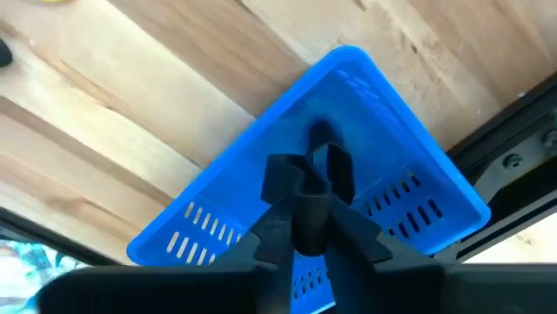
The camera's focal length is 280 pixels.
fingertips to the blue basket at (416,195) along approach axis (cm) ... 5.1
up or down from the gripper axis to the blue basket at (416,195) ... down
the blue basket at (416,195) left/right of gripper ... right
